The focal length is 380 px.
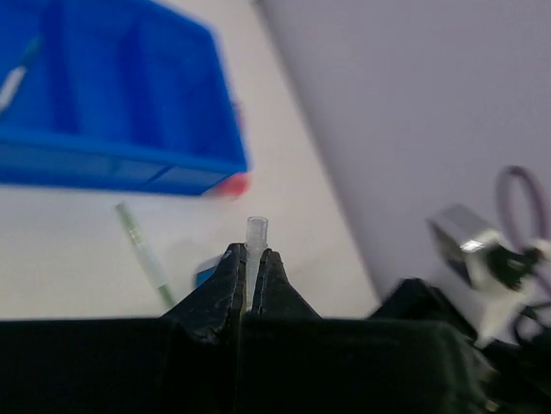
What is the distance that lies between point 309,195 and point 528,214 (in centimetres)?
34.1

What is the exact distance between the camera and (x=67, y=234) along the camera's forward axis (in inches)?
13.10

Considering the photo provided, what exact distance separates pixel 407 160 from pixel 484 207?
148mm

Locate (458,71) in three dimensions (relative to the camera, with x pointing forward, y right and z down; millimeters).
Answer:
(614, 294, -218)

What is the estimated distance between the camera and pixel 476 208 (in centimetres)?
62.4

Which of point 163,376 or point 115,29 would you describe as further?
point 115,29

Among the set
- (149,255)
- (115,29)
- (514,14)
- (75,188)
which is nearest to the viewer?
(75,188)

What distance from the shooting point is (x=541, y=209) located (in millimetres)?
572

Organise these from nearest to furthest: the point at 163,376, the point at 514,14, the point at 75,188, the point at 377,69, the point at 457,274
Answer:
the point at 163,376
the point at 457,274
the point at 75,188
the point at 514,14
the point at 377,69

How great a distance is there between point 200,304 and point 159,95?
1.441 ft

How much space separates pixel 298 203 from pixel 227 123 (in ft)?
0.762

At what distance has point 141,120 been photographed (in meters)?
0.405

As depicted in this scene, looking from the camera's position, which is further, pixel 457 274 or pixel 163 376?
pixel 457 274

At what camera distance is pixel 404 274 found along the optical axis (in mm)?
708

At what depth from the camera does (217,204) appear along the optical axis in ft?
1.602

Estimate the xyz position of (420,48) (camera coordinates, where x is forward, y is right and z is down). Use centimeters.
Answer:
(64.3, 24.4, -26.6)

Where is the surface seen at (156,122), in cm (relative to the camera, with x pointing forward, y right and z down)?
(38.6, -12.2, -8.6)

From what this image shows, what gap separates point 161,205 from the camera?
16.62 inches

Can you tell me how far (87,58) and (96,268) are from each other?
237mm

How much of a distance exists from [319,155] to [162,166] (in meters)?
0.464

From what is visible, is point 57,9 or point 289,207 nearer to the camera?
point 57,9

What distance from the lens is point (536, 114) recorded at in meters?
0.562

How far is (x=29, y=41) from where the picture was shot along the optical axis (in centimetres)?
37.1
